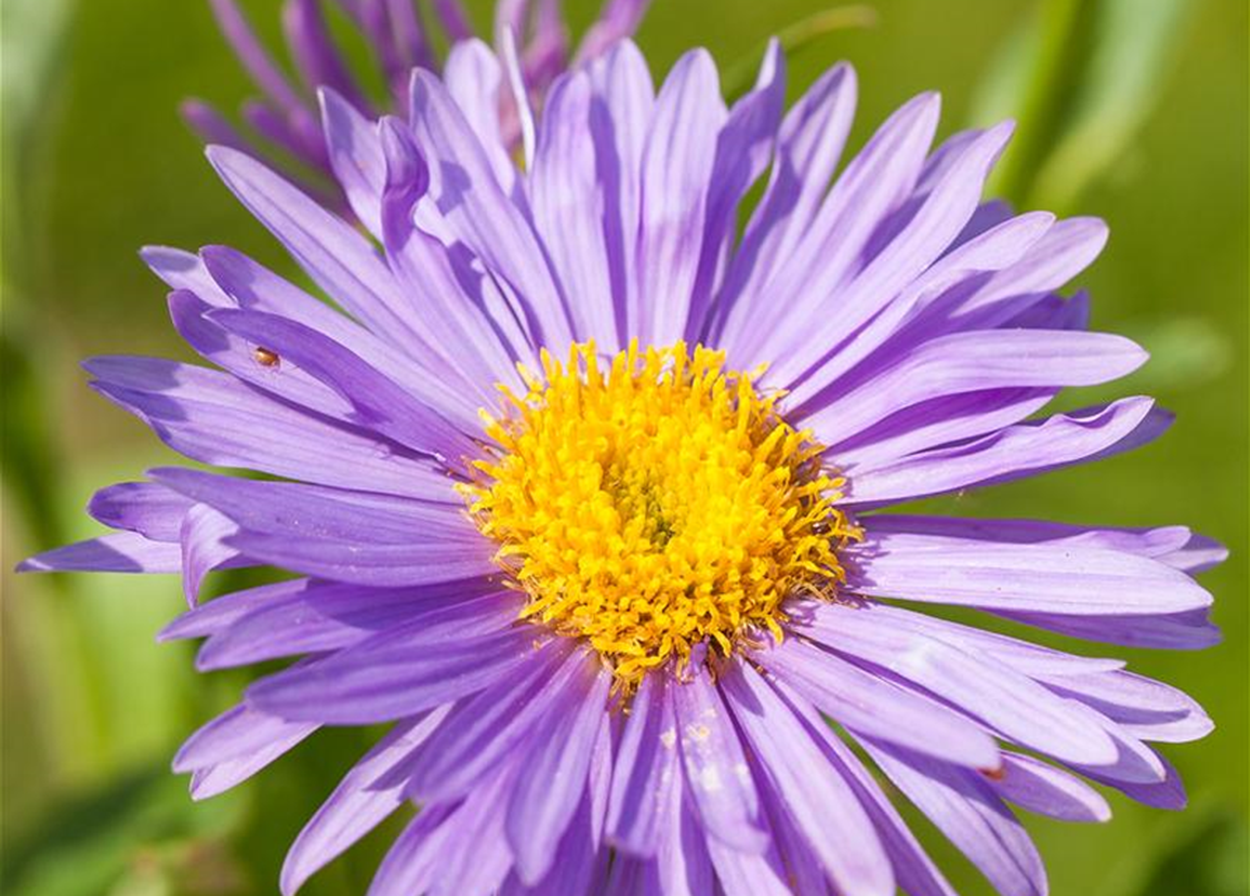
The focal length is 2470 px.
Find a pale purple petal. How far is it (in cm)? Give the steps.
Location: (258, 430)
Opposite edges: (84, 366), (459, 503)
Size in pixels = sqrt((459 - 84)^2 + (503 - 366)^2) = 399 px
True size ≈ 1.5 cm
Distance from the camera = focal length * true size / size in pixels = 2470 * 1.5 / 399 = 9.3 cm
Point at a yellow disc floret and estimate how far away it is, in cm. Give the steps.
Location: (655, 506)
Opposite edges: (490, 452), (840, 564)
Size in pixels = sqrt((840 - 490)^2 + (564 - 452)^2) = 367 px
True size ≈ 1.4 cm
Distance from the camera = focal length * true size / size in pixels = 2470 * 1.4 / 367 = 9.4 cm
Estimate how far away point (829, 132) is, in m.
0.100
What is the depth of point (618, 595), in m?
0.095
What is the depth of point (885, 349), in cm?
9.7
